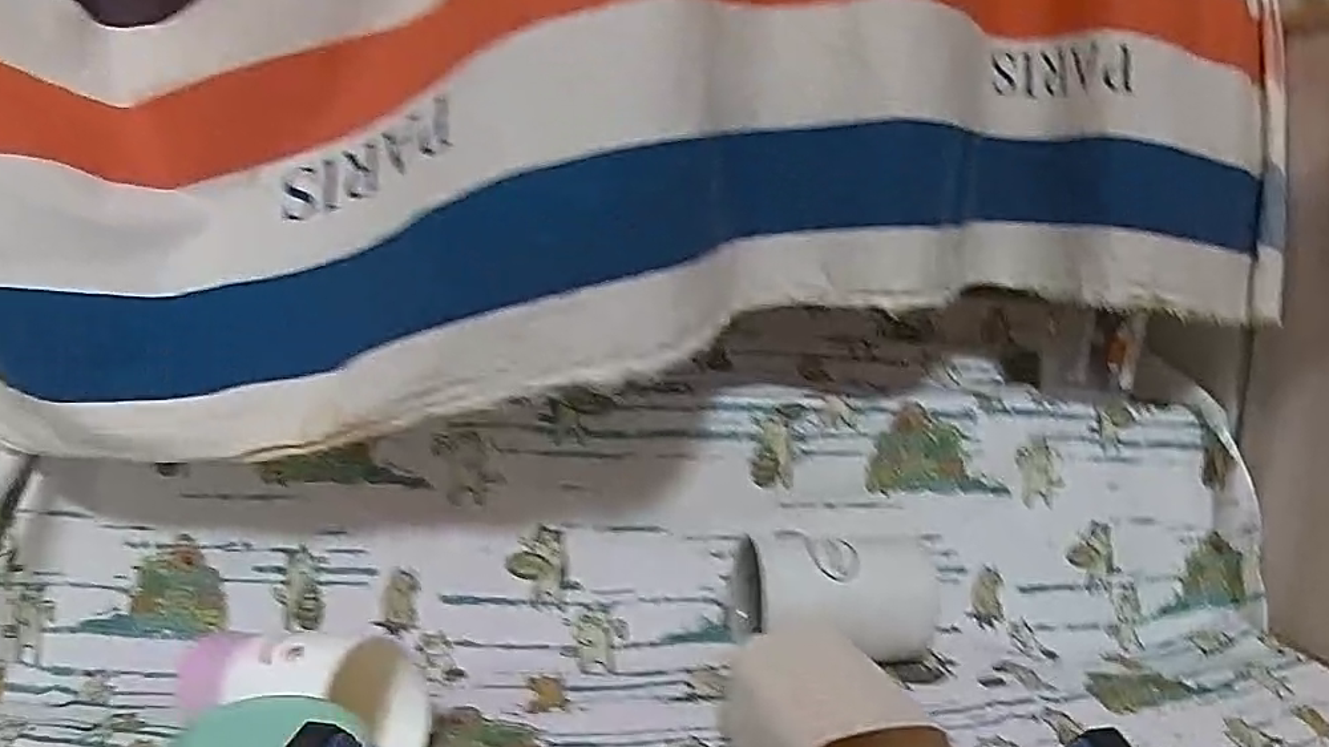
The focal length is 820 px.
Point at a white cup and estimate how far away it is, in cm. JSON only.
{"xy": [867, 588], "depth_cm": 45.3}
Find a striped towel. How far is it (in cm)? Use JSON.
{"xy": [261, 35], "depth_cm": 37.5}
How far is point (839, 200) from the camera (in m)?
0.446
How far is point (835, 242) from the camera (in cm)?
45.5
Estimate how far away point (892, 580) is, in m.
0.459
